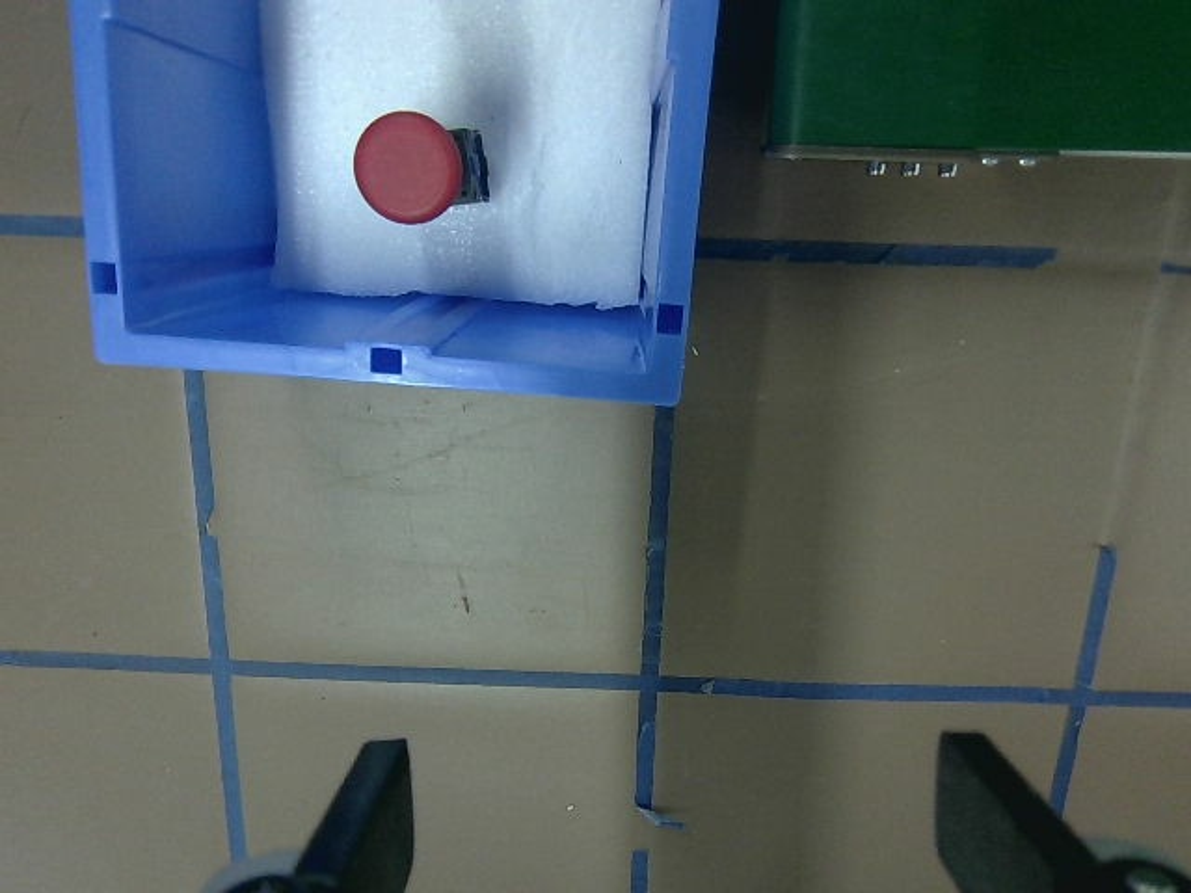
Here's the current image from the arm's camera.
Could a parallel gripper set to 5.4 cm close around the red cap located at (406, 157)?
Yep.
